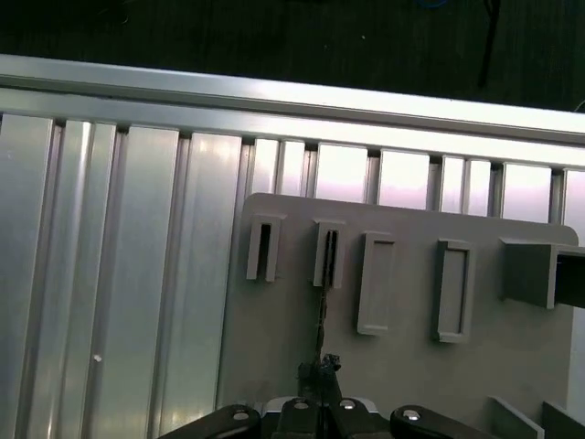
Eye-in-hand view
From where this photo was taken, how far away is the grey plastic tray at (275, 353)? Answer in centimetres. ~21.5 centimetres.
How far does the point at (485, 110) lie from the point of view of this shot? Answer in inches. ~8.9 inches.
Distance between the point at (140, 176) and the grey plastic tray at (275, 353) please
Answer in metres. ~0.135 metres.
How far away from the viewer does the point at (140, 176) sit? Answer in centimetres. ~22.2 centimetres.
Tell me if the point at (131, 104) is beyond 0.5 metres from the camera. No.
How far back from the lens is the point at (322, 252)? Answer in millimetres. ~202 millimetres.
